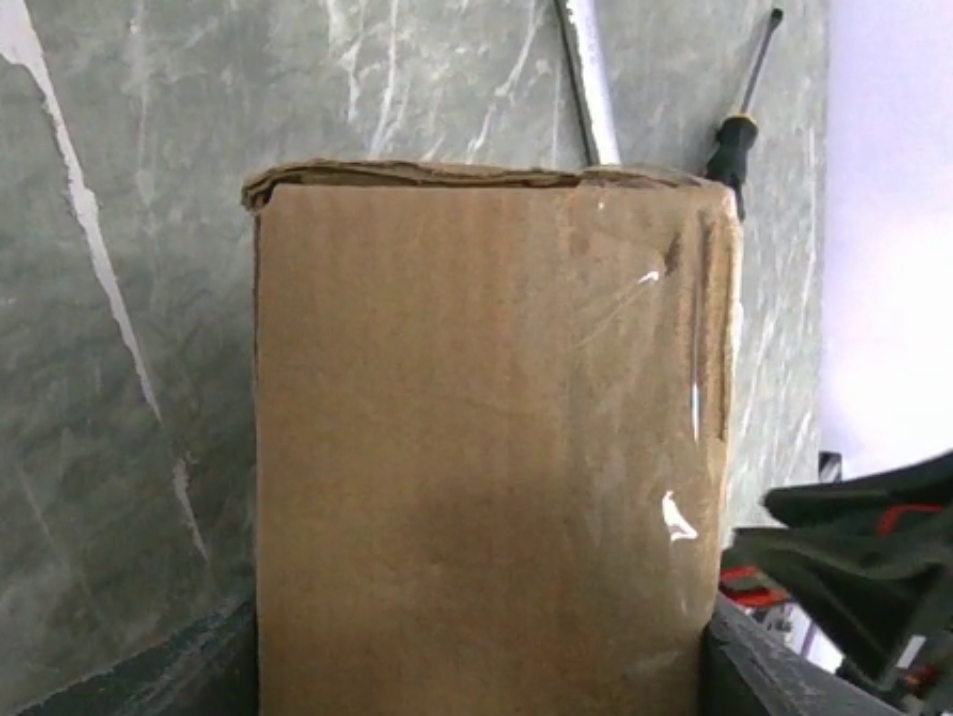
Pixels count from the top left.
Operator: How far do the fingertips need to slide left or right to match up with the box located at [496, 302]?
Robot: Right: 0.002 meters.
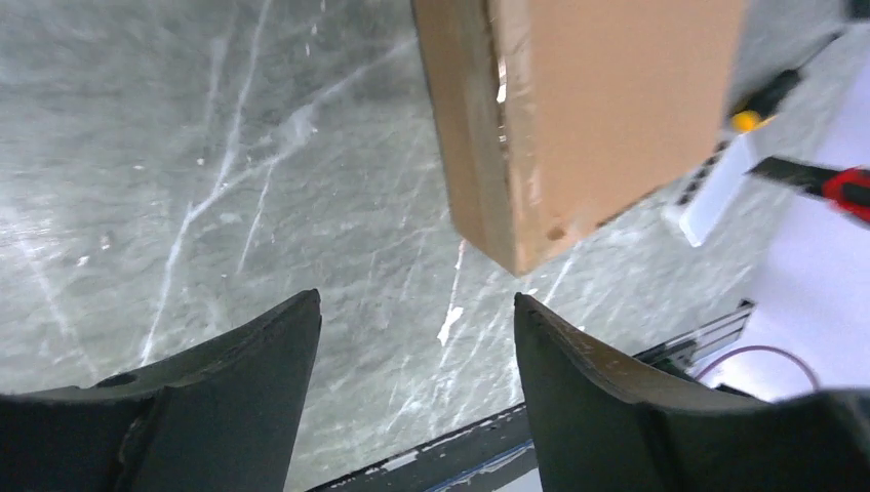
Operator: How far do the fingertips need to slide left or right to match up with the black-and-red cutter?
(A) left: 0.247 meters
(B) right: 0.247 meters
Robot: (B) right: 0.247 meters
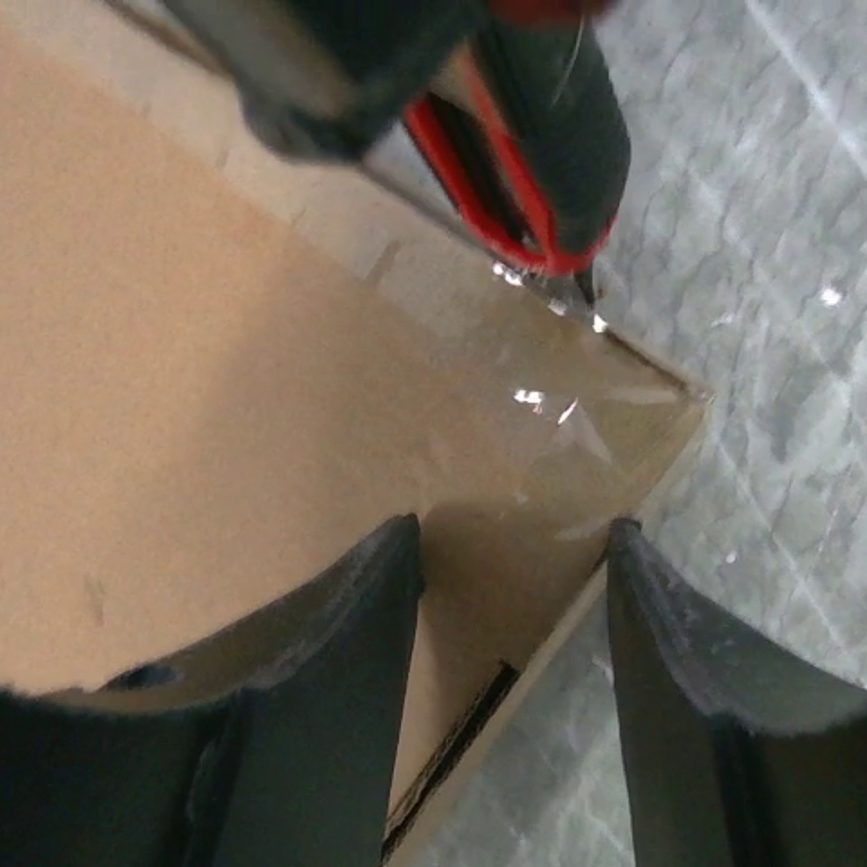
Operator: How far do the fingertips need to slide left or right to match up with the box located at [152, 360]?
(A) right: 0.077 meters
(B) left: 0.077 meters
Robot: (B) left: 0.077 meters
